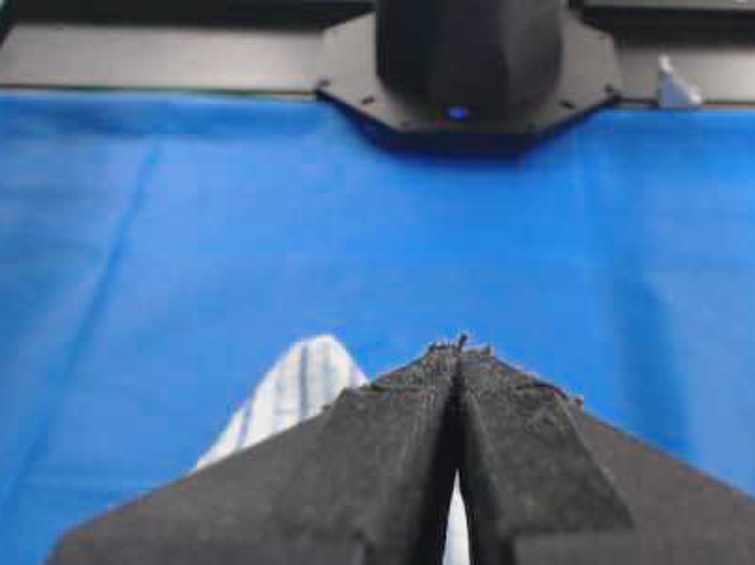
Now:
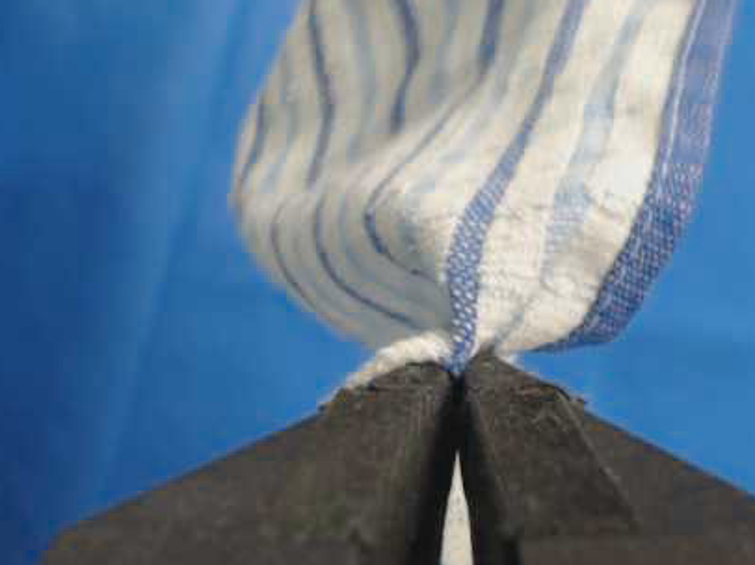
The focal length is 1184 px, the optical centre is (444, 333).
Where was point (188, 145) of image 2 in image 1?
[64, 381]
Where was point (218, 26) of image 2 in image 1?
[97, 294]
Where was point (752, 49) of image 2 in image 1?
[551, 301]
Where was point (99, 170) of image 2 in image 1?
out of view
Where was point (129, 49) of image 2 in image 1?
[16, 311]
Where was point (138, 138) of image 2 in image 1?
[19, 377]
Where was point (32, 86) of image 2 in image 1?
out of view
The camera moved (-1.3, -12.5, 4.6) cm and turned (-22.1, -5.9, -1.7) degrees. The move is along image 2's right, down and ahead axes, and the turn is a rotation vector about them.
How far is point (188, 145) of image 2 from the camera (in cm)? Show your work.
Same point in image 1: (64, 381)
Lens distortion: small
Corrected for the turn = (64, 381) rotated by (22.1, 5.9, 1.7) degrees = (182, -98)
Disparity in y = -98 - 145 = -243 px
Pixels from centre = -98 - 333 = -431 px
Depth = (focal length * move down - pixels from centre * move ahead) / disparity = (1184 * (-12.5) - (-431) * 4.6) / (-243) = (-14800 - (-1982.6)) / (-243) = -12817.4 / (-243) = 52.7 cm
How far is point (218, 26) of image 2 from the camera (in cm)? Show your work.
Same point in image 1: (97, 294)
Lens distortion: small
Corrected for the turn = (97, 294) rotated by (22.1, 5.9, 1.7) degrees = (210, -196)
Disparity in y = -196 - 26 = -222 px
Pixels from centre = -196 - 333 = -529 px
Depth = (focal length * move down - pixels from centre * move ahead) / disparity = (1184 * (-12.5) - (-529) * 4.6) / (-222) = (-14800 - (-2433.4)) / (-222) = -12366.6 / (-222) = 55.7 cm
